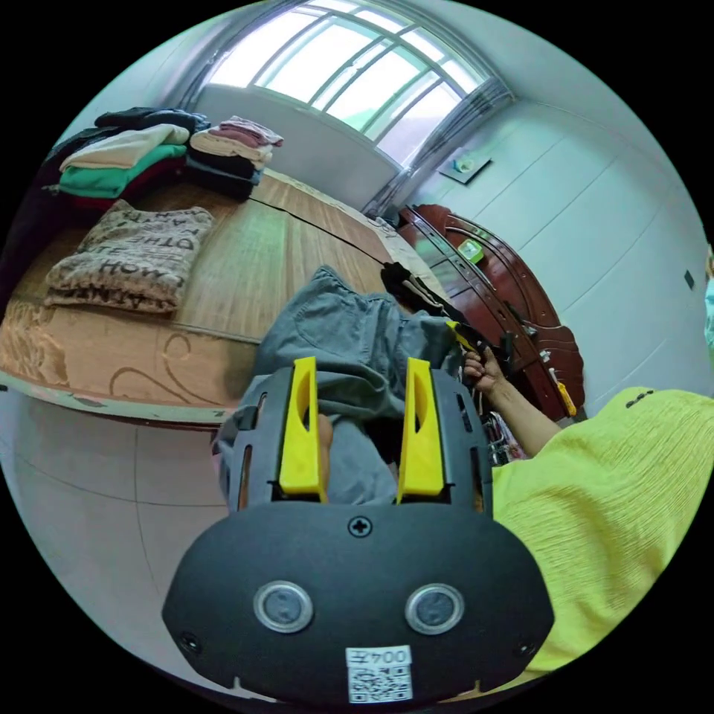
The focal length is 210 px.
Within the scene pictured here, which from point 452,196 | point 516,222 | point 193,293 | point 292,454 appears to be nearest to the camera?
point 292,454

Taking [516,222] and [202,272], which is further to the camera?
[516,222]

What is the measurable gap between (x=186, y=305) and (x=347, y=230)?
1.17 m

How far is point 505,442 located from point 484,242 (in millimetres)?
1643

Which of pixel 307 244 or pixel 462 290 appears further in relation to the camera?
pixel 462 290

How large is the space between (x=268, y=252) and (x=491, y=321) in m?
1.36

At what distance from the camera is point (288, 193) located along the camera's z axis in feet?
3.32

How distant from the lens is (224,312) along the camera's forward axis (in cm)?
35.8

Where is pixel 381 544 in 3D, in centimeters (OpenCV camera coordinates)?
(0.5, 4.6, 4.1)

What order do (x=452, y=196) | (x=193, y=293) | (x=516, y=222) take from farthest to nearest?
(x=452, y=196), (x=516, y=222), (x=193, y=293)

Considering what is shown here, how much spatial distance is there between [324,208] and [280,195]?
398 millimetres

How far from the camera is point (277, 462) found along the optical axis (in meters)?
0.07

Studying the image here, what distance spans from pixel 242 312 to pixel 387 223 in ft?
7.38

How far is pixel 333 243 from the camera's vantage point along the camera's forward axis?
2.991ft

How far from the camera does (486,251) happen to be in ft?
4.81

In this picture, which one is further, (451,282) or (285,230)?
(451,282)

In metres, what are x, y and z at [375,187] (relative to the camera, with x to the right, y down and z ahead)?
(0.186, -2.244, 2.103)

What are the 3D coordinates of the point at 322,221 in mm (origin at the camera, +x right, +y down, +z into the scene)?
(-215, -801, 1011)

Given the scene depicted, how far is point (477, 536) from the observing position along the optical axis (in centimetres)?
4.0

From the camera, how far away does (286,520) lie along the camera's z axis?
45mm

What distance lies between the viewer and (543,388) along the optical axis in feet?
3.14

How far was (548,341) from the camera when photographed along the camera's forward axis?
1.06 meters

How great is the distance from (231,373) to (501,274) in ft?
6.09
